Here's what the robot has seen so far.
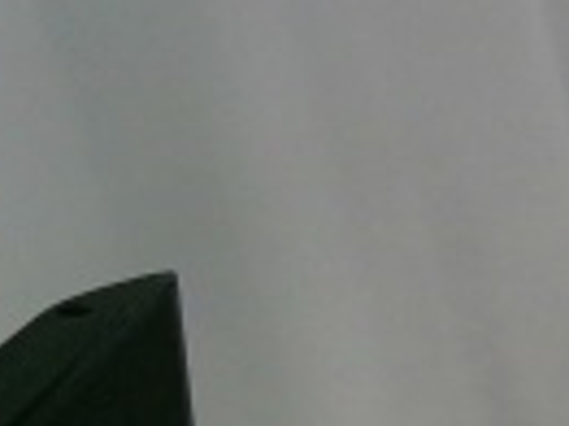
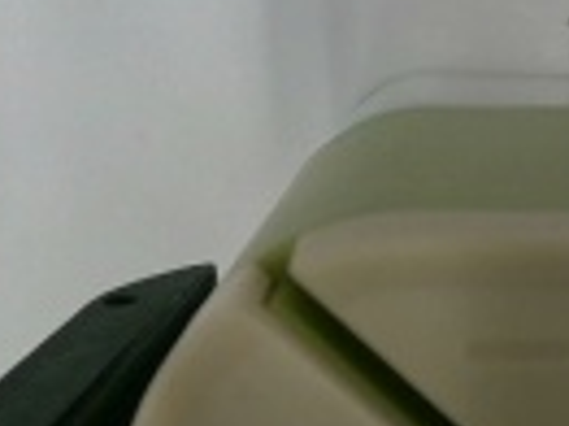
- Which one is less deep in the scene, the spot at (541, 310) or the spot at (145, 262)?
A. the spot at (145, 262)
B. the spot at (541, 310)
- B.
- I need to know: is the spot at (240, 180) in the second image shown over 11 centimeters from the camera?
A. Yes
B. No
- A.
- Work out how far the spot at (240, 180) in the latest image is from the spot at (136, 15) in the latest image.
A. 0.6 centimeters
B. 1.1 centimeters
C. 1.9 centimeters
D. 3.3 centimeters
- D.
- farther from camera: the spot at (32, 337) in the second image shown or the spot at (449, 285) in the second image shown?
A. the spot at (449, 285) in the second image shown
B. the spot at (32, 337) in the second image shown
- B.
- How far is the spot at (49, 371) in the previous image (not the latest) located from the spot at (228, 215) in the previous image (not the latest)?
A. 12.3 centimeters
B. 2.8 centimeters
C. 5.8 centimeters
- A.
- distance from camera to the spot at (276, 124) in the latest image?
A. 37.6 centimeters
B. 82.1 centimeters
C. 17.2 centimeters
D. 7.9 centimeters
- C.
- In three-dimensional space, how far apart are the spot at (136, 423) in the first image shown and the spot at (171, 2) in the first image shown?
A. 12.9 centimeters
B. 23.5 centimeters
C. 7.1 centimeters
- A.
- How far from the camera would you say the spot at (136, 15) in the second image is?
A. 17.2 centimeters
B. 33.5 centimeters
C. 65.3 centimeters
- A.
